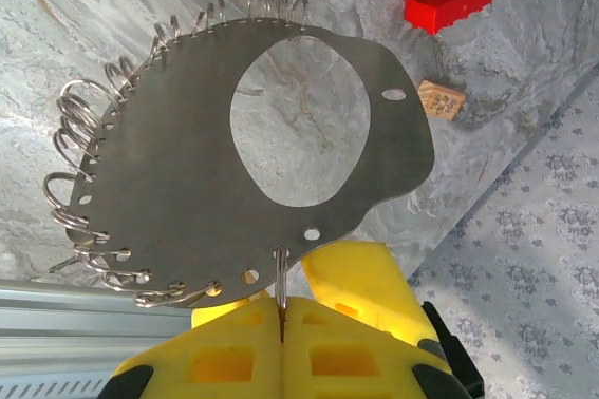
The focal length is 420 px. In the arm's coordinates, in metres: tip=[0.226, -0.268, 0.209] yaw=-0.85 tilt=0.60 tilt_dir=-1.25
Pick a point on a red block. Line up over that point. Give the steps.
Red block: at (449, 0)
Where the gripper would land: (85, 41)
Error right in the image ≈ 0.251 m
Error up in the image ≈ -0.010 m (as if seen from straight overhead; perspective puts the point's pixel above the landing spot)
Image right, in the arm's axes = (cos(yaw), sin(yaw)) = (cos(-0.85), sin(-0.85)) = (0.660, -0.751)
Image up, in the arm's axes = (-sin(yaw), cos(yaw)) = (0.751, 0.660)
Move = error right × image right + error up × image up = 0.251 × (0.660, -0.751) + (-0.010) × (0.751, 0.660) = (0.158, -0.195) m
New position = tip + move = (0.226, -0.268) + (0.158, -0.195) = (0.384, -0.463) m
Distance to move = √(0.158² + (-0.195)²) = 0.251 m
Lined up before the move (within 0.02 m)? 0.251 ≥ 0.02, so no
